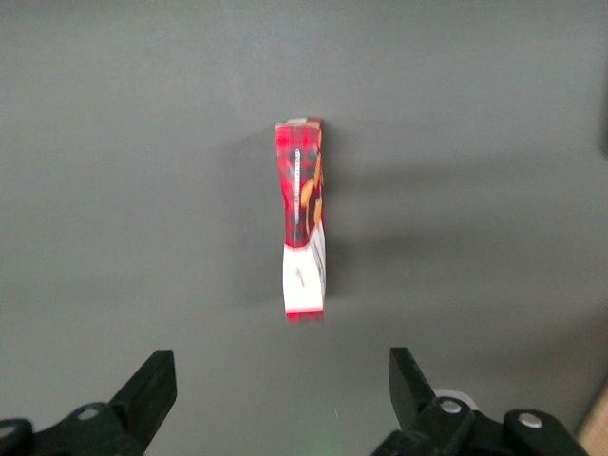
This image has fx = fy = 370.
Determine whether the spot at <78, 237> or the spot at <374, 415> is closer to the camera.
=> The spot at <78, 237>.
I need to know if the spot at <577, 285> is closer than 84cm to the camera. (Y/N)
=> Y.
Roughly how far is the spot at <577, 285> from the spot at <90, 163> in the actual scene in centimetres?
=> 64.4cm.
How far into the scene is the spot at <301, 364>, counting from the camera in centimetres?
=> 53.3cm.
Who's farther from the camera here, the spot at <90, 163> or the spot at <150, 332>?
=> The spot at <150, 332>.
